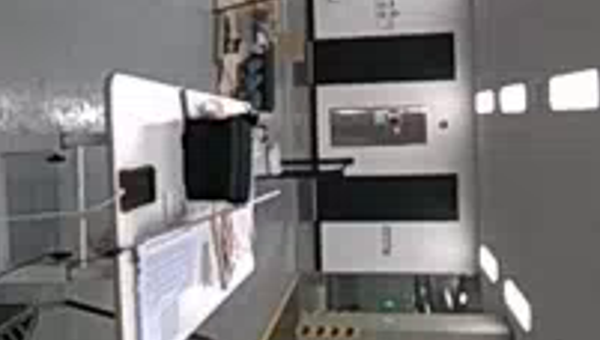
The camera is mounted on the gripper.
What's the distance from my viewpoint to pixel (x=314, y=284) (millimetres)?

9659 millimetres

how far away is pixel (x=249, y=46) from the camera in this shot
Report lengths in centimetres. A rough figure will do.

565 centimetres

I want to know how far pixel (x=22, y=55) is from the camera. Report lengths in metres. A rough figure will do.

2.14 metres

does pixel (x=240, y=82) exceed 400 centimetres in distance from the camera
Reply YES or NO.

YES

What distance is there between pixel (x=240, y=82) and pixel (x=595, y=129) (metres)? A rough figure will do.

2.74 metres

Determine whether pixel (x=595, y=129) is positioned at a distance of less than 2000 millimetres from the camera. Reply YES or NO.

NO

